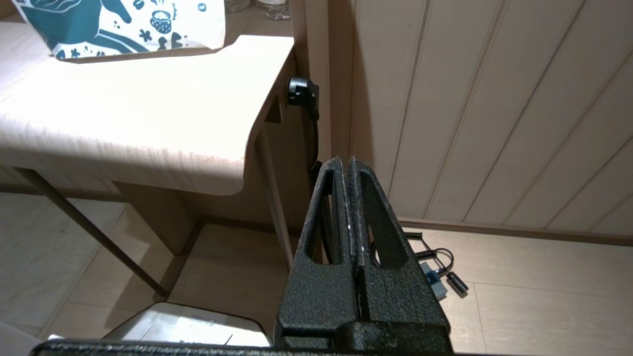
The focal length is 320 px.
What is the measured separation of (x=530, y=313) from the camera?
960 millimetres

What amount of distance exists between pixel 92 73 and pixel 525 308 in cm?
120.3

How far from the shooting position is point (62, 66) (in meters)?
0.421

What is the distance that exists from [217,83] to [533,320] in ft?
3.595

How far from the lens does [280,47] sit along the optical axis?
0.397 meters

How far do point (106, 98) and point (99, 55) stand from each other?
0.395ft

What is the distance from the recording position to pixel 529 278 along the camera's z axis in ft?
3.359

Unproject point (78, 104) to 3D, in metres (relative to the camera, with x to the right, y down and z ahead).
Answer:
(-0.266, -0.083, 0.351)

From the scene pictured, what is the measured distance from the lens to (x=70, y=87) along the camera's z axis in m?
0.380

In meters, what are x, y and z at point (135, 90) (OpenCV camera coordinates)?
(-0.206, -0.099, 0.356)

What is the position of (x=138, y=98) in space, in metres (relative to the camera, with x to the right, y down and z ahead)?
(-0.195, -0.087, 0.344)

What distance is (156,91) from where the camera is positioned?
13.82 inches

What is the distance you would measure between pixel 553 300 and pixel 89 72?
126.6 centimetres

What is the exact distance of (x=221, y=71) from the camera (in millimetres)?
361

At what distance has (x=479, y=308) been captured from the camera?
0.984 meters

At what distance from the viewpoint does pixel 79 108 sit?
344 mm
